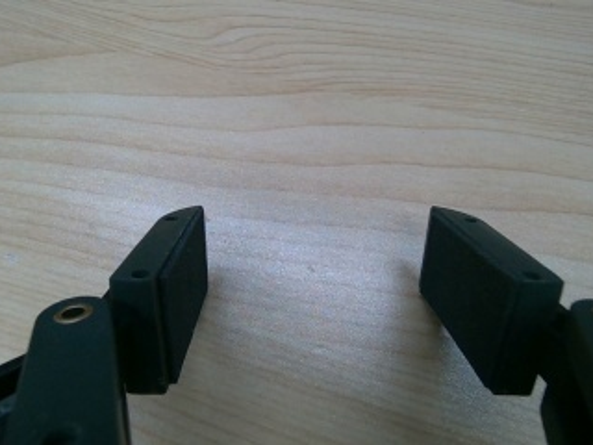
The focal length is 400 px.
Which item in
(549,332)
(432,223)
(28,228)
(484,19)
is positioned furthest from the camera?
(484,19)

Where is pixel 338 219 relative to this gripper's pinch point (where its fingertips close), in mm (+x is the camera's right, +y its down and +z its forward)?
(8, -7, 13)

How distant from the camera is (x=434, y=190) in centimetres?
13.2

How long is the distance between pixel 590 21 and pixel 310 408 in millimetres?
193

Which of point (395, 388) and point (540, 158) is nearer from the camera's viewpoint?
point (395, 388)

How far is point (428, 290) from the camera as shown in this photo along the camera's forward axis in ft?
0.357

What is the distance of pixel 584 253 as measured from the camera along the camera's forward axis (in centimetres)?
12.3

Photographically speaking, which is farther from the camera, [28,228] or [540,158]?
[540,158]

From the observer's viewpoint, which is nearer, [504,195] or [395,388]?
[395,388]

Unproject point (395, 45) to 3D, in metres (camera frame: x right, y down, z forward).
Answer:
(0.040, -0.071, 0.162)

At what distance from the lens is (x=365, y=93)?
0.492ft

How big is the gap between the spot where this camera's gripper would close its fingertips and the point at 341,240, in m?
0.013

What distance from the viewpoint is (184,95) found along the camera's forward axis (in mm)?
146

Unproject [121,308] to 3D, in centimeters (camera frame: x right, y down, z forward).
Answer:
(-2.9, 1.4, 6.6)

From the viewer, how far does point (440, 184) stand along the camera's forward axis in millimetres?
133

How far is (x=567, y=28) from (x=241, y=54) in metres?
0.136

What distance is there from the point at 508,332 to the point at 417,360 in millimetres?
41

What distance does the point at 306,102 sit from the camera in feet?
0.481

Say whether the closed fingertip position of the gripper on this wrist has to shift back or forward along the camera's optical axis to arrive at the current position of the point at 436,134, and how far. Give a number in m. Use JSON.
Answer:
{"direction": "forward", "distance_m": 0.030}

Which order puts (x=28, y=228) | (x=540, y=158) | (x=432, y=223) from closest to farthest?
(x=432, y=223) < (x=28, y=228) < (x=540, y=158)

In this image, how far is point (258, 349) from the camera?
0.106 meters

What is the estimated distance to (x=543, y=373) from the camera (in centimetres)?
7.0

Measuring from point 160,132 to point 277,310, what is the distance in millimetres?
74

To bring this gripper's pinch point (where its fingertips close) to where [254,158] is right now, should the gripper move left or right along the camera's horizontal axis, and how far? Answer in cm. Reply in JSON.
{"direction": "left", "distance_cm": 1.9}

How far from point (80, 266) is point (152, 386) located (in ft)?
0.198

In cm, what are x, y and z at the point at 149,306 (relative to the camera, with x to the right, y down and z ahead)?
(-2.4, 1.4, 6.6)

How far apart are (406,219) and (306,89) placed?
6.2 cm
